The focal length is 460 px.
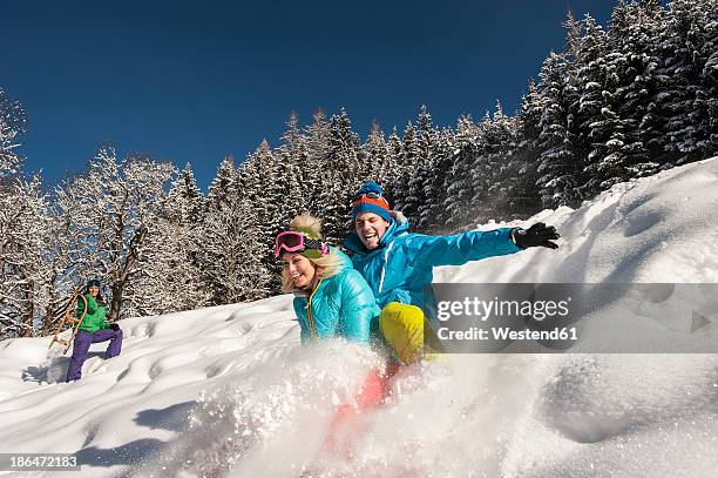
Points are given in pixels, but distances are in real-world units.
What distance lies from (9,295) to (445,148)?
1015 inches

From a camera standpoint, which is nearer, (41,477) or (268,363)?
(268,363)

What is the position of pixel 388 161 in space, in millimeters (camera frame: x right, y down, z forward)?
(2866, -7418, 44500)

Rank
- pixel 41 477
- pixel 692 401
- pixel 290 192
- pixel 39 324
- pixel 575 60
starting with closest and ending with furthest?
pixel 692 401 < pixel 41 477 < pixel 39 324 < pixel 575 60 < pixel 290 192

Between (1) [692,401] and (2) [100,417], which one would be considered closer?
(1) [692,401]

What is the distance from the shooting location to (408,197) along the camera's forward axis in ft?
110

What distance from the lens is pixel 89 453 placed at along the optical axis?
11.4 ft

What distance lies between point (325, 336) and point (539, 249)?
3613 millimetres

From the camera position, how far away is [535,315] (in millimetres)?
3566

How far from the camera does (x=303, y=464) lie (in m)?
2.23

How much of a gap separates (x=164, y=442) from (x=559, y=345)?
2742 millimetres

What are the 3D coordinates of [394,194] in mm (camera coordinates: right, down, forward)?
(2850, -3551, 37000)

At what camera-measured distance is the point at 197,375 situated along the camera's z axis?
526 cm

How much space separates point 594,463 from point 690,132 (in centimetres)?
2103

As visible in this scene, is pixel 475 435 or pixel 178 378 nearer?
pixel 475 435

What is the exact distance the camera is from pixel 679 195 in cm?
394

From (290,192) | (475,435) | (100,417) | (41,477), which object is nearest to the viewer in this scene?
(475,435)

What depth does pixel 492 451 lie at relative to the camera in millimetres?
2023

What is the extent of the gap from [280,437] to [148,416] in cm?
213

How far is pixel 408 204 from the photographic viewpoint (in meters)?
33.4

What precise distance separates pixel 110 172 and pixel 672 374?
2358 cm

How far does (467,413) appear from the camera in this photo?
7.74 ft

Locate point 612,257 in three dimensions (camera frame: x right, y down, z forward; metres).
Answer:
(2.00, 0.15, 3.65)
